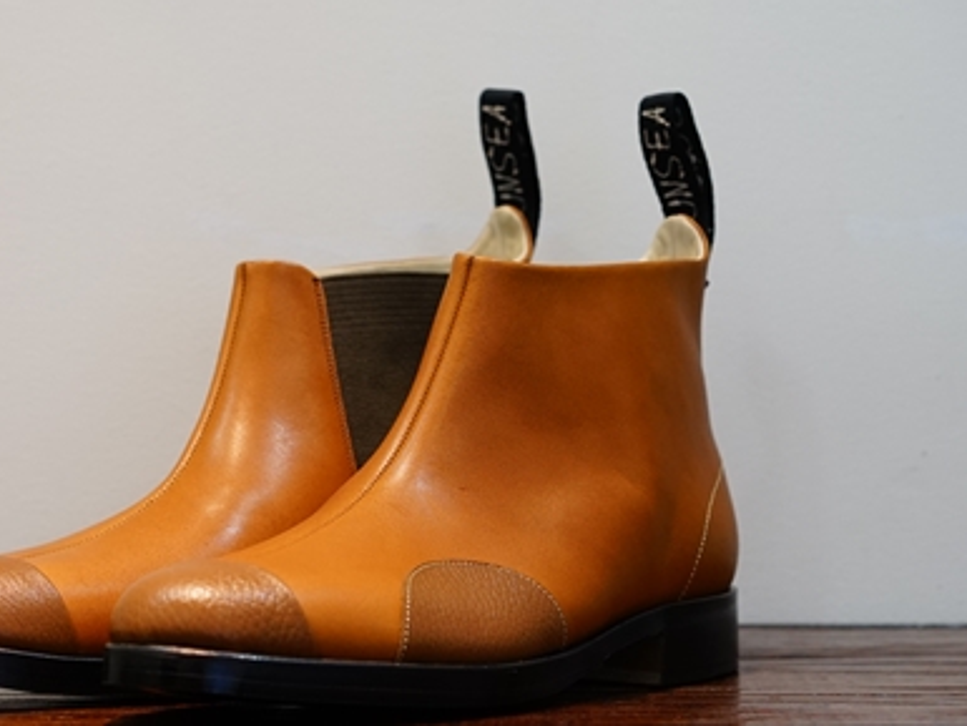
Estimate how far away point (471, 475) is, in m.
1.045
